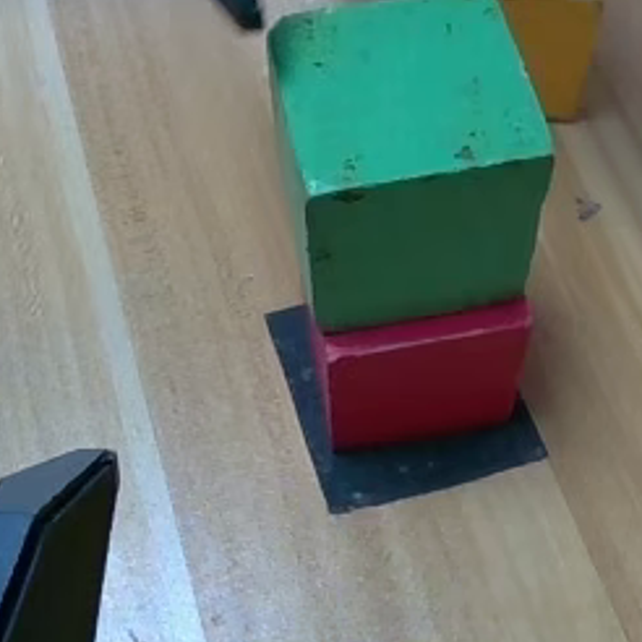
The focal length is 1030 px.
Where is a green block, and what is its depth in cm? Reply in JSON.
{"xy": [416, 139], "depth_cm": 16.7}
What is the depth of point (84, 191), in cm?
26.4
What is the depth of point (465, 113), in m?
0.169
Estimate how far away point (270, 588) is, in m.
0.214
